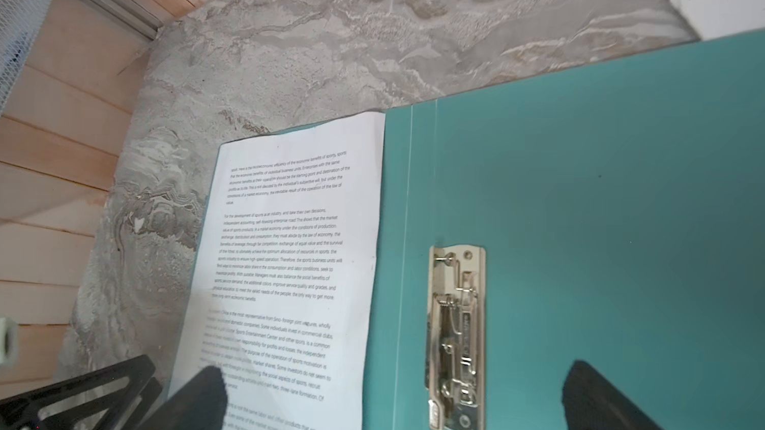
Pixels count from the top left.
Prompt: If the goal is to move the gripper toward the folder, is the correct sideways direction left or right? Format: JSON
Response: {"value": "right"}

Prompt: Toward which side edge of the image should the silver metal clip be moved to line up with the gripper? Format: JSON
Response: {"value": "left"}

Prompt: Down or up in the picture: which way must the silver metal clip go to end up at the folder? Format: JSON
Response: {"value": "up"}

